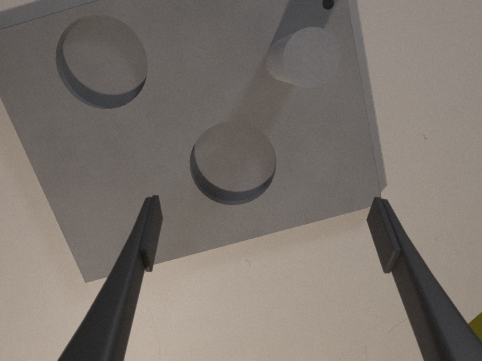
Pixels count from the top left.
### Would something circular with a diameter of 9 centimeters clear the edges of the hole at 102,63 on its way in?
No.

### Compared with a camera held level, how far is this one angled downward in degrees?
73

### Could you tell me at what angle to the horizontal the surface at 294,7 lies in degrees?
0

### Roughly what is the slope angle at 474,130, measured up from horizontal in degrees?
0

